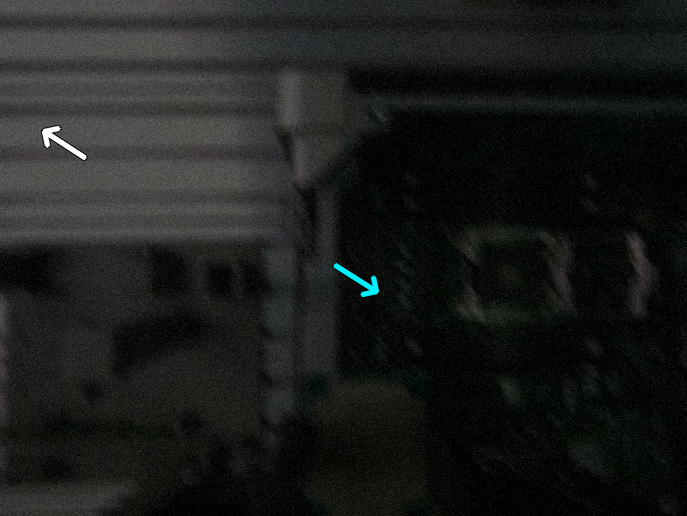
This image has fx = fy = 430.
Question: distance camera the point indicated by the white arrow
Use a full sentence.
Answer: From the lens, the point indicated by the white arrow is about 374 mm away.

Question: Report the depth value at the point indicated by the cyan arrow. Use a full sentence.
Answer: Seen from the camera, the point indicated by the cyan arrow lies at a depth of 356 mm.

